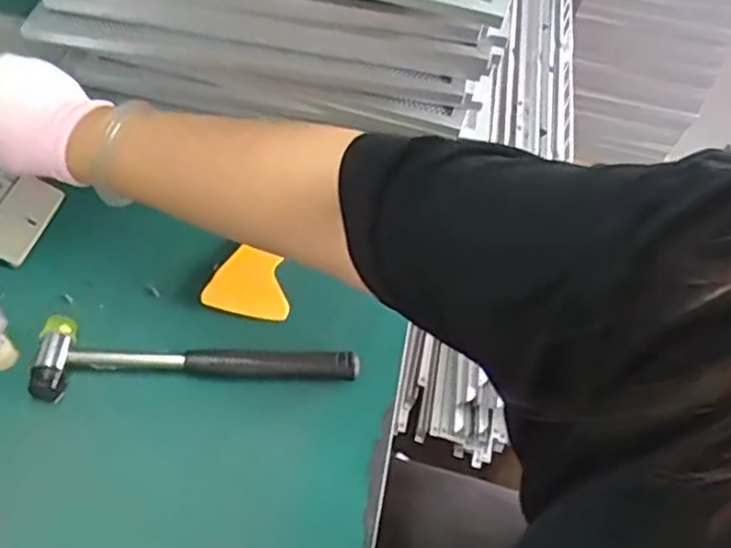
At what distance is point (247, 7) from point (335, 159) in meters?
0.147

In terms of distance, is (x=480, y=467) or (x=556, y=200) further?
(x=480, y=467)

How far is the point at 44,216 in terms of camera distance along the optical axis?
0.608 meters

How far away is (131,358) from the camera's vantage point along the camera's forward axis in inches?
20.90

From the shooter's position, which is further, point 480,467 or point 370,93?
point 480,467

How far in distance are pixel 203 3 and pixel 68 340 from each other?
272mm

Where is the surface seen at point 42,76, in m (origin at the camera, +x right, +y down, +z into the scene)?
(-0.243, -0.149, 0.514)

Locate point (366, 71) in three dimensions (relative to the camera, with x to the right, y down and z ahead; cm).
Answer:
(0.1, -15.1, 51.9)

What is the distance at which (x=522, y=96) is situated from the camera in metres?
0.983

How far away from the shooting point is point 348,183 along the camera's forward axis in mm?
391

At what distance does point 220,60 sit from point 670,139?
1.400 m

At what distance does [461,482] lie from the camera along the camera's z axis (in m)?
0.718

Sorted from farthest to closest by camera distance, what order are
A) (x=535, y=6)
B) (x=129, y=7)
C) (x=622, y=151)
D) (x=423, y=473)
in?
1. (x=622, y=151)
2. (x=535, y=6)
3. (x=423, y=473)
4. (x=129, y=7)

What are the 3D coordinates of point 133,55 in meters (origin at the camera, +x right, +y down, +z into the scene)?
(-0.180, -0.170, 0.533)

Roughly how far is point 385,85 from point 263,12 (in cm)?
10.8

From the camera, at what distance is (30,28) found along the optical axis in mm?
517

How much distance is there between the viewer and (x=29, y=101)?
50.1 cm

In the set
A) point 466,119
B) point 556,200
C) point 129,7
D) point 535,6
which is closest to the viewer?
point 556,200

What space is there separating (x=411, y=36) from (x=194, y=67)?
0.178m

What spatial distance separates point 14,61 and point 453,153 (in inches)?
13.62

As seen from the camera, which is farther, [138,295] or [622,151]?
[622,151]

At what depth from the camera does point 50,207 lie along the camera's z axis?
61.5 centimetres

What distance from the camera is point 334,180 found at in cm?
40.6
